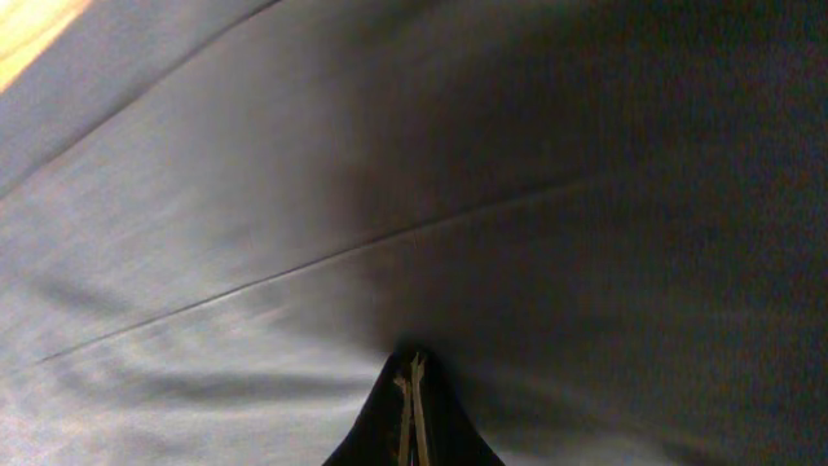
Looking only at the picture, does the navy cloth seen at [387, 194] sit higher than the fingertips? yes
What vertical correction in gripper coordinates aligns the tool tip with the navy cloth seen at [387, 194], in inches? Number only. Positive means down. -1.6
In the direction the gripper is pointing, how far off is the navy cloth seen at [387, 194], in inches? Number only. 0.4
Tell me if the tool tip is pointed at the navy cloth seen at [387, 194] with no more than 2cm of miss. no
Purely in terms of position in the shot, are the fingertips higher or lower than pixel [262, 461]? higher
